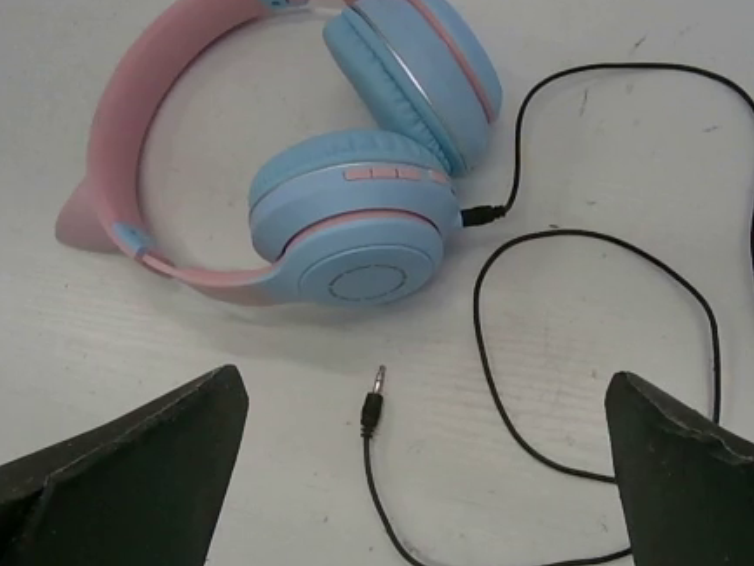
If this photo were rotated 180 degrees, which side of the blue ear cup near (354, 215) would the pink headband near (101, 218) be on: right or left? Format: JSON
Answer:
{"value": "right"}
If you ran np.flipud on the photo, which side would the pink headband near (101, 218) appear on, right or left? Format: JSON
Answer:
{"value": "left"}
